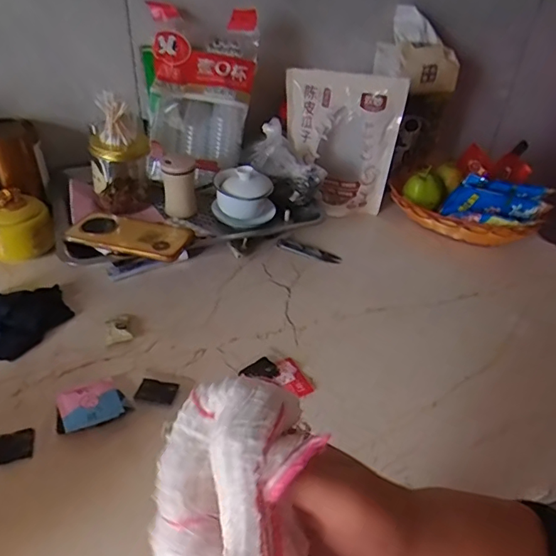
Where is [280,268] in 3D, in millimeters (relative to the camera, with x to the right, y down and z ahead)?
(4, -15, 750)

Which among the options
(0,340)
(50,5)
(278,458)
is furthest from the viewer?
(50,5)

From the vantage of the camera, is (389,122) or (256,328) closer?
(256,328)

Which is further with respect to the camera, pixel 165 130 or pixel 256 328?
pixel 165 130

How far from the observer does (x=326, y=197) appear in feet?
2.849

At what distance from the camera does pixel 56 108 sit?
0.765m

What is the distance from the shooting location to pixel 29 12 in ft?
2.263

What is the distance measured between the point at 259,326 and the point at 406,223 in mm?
372

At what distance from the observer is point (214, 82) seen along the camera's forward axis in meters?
0.748

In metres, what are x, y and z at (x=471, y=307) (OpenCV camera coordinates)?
(0.278, 0.042, 0.704)

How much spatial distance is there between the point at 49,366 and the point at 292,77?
0.554m

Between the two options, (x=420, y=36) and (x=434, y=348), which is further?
(x=420, y=36)

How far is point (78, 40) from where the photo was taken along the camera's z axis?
0.737 m

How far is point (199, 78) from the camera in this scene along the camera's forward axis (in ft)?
2.457

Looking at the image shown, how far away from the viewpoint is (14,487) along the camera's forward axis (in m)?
0.449

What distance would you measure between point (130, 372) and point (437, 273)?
0.481m

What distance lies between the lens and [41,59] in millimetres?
727

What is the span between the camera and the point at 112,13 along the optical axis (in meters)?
0.738

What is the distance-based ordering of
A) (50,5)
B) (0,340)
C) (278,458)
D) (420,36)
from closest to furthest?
(278,458) < (0,340) < (50,5) < (420,36)

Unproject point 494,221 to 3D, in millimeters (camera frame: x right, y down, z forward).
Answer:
(328, -85, 745)

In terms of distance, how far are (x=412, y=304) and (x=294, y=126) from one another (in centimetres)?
36.2

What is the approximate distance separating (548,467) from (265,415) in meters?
0.439

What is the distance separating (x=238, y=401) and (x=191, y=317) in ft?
1.457
